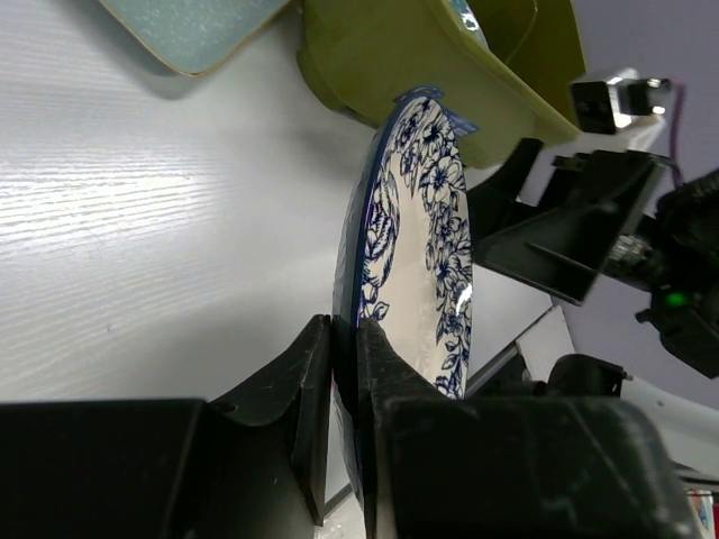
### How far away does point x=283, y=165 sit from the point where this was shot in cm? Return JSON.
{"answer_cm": 39.3}

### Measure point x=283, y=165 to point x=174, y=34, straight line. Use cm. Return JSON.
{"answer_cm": 12.8}

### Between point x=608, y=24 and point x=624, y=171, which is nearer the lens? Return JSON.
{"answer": "point x=624, y=171"}

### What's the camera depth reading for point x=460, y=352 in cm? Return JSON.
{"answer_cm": 29.1}

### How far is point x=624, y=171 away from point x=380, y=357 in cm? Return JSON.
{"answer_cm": 23.8}

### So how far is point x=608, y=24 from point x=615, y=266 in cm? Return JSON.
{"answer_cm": 52.8}

